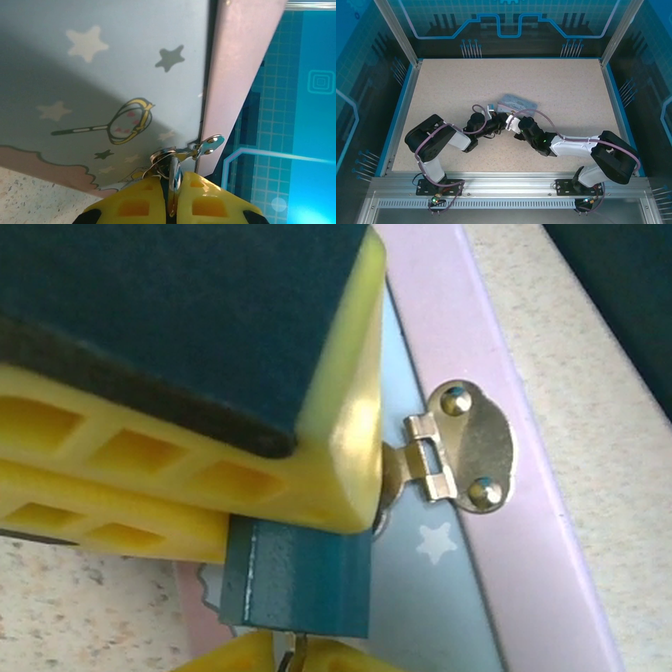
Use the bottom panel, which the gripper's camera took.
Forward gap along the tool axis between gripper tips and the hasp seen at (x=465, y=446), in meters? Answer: 0.021 m in the pointing direction.
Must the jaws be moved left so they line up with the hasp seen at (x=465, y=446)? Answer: No
